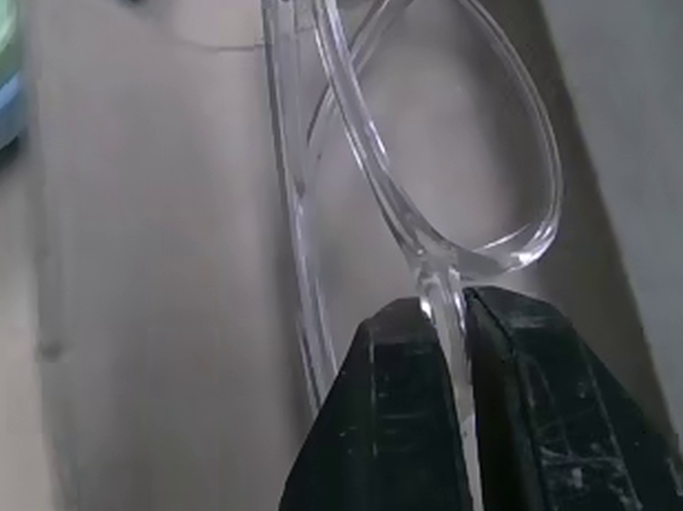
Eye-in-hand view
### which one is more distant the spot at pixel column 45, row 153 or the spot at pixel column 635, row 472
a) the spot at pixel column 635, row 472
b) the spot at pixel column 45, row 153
b)

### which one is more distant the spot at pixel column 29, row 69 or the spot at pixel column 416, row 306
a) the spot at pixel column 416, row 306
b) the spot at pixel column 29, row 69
b)

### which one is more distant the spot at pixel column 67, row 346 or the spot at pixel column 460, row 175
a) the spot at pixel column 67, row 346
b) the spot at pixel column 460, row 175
b)

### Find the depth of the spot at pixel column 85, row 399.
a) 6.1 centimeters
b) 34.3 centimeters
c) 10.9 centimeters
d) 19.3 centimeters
c)

